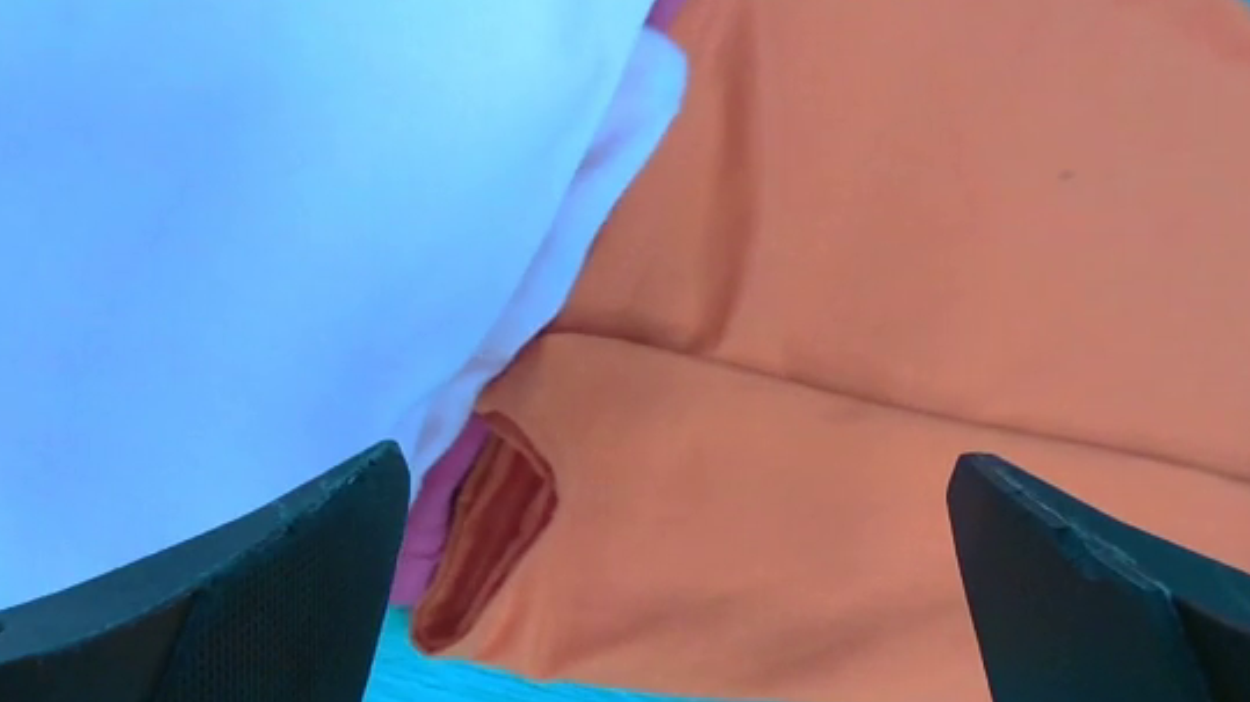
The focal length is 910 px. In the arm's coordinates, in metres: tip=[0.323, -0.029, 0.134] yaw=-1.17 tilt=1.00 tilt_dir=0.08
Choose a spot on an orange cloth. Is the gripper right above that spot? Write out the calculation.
Orange cloth: pixel (1000, 191)
Going straight down, the gripper lands at: (514, 445)
Gap right in the image ≈ 0.181 m
Gap up in the image ≈ 0.088 m
Image right, in the arm's axes = (cos(yaw), sin(yaw)) = (cos(-1.17), sin(-1.17)) = (0.390, -0.921)
Image up, in the arm's axes = (-sin(yaw), cos(yaw)) = (0.921, 0.390)
Move = gap right · image right + gap up · image up = 0.181 · (0.390, -0.921) + 0.088 · (0.921, 0.390) = (0.152, -0.132) m
Target = tip + move = (0.323, -0.029) + (0.152, -0.132) = (0.475, -0.161) m
Distance to move = √(0.152² + (-0.132)²) = 0.201 m
Lined up (within 0.02 m)? 0.201 ≥ 0.02, so no
